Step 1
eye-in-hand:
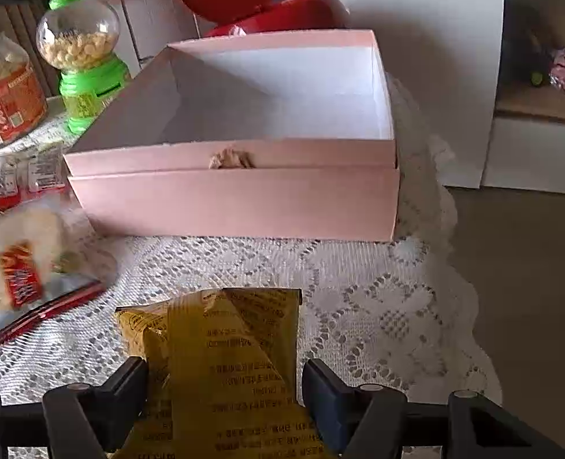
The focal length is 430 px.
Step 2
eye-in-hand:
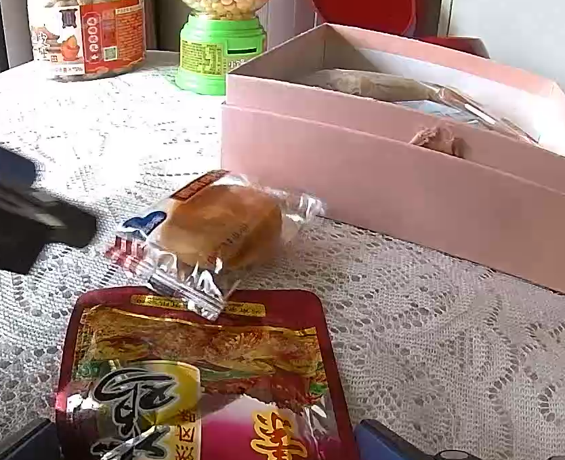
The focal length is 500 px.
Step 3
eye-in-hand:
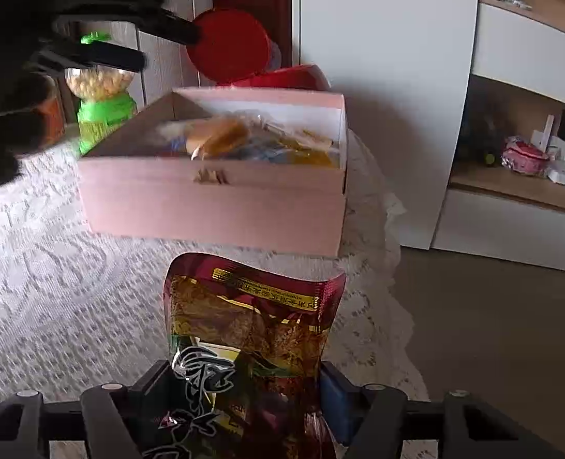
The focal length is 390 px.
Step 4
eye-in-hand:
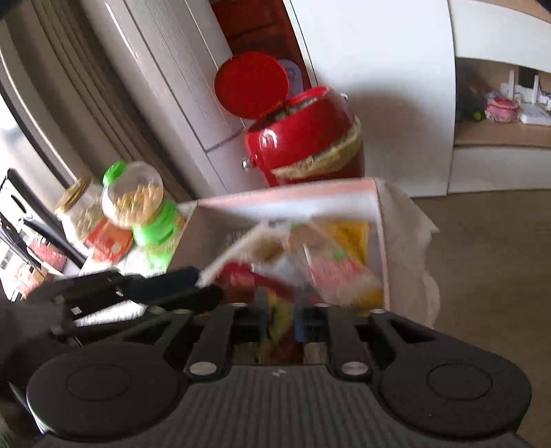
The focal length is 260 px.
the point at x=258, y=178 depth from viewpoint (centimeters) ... 81
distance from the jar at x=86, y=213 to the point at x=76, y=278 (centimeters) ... 23
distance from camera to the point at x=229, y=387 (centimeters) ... 5
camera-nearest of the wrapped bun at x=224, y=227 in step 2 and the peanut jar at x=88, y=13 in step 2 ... wrapped bun
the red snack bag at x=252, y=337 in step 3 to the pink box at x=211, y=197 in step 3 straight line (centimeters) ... 15
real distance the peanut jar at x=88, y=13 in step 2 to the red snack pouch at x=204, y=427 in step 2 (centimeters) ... 42
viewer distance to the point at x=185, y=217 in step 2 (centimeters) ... 19
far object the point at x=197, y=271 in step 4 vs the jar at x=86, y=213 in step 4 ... jar at x=86, y=213 in step 4
